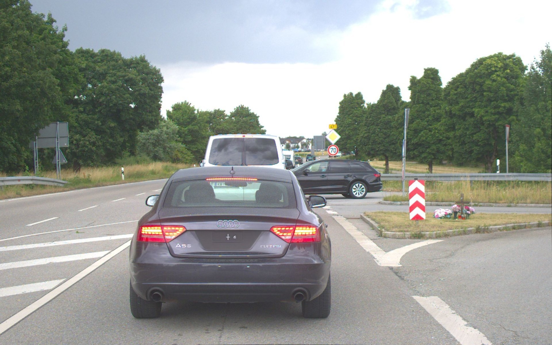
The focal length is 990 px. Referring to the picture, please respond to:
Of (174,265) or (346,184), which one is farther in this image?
(346,184)

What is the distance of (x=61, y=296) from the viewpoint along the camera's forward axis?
10.6 meters

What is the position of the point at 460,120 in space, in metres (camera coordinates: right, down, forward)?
(13.80, -3.58, 73.11)

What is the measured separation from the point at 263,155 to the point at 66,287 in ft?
31.3

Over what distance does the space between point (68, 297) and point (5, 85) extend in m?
33.2

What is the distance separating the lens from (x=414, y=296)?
10610mm

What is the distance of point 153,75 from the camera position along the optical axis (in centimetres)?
7860

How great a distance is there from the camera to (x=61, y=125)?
52.2 metres

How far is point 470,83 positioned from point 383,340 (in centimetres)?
6643

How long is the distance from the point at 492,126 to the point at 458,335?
6361 centimetres

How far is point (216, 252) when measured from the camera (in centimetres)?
821

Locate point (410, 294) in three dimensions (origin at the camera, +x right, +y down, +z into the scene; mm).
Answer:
(1494, 1369, 10831)

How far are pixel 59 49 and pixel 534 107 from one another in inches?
1447

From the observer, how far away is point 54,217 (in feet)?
77.9

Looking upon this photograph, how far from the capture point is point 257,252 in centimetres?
809

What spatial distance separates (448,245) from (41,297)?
8.16 m

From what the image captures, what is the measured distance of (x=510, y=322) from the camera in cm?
906

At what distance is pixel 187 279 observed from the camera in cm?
802

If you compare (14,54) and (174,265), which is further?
(14,54)

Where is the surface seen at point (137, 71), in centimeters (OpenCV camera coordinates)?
(-1078, -765, 7761)

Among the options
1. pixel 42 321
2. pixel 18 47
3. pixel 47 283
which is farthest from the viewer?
pixel 18 47

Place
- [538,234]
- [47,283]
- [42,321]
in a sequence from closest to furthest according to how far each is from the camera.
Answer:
[42,321] → [47,283] → [538,234]
